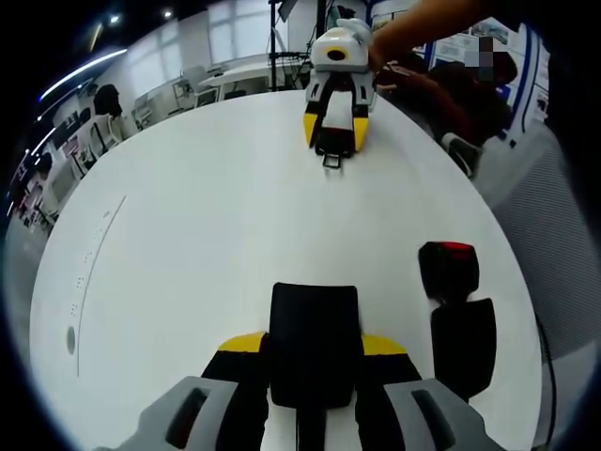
point (417, 287)/point (153, 214) farther from lens:
Point (153, 214)
shallower of point (200, 126) and point (385, 259):
Point (385, 259)
point (162, 338) depth (from camera):
4.6 inches
depth separation point (179, 235) to point (280, 89):
59.2 inches
line length point (179, 235) to point (153, 214):
2.9 inches
real distance point (280, 89) to point (200, 126):
75.2 inches
